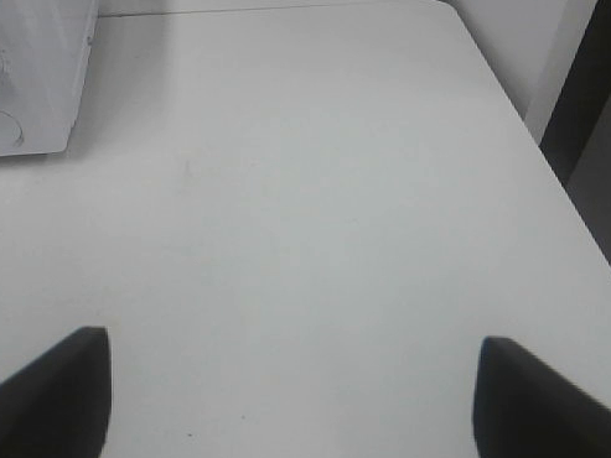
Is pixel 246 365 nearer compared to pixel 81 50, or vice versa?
pixel 246 365

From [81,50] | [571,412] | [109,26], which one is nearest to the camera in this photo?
[571,412]

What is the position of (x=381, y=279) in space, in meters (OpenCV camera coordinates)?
(0.054, 0.036, 0.447)

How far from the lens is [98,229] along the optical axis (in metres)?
0.475

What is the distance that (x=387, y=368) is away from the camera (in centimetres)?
40.0

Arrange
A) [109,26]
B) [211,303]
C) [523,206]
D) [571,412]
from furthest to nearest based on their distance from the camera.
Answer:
[109,26] → [523,206] → [211,303] → [571,412]

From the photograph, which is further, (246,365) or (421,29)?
(421,29)

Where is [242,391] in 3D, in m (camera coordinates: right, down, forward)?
(-0.039, 0.101, 0.388)

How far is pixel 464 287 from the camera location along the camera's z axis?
1.454ft

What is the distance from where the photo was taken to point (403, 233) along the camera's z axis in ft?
1.563

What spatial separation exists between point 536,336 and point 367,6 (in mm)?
440

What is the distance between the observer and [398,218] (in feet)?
1.598

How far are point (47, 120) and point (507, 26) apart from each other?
440 millimetres

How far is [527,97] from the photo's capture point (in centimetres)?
59.9

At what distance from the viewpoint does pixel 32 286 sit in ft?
1.442

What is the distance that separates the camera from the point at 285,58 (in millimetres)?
631

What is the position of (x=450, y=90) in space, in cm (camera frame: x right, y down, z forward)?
(14.0, -13.4, 59.9)

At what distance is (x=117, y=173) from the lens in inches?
20.31

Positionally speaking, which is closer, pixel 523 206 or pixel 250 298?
pixel 250 298

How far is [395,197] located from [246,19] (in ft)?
1.006

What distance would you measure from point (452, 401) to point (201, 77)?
15.38 inches

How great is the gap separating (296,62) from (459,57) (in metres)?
0.168

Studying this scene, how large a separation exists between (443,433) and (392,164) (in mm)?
236
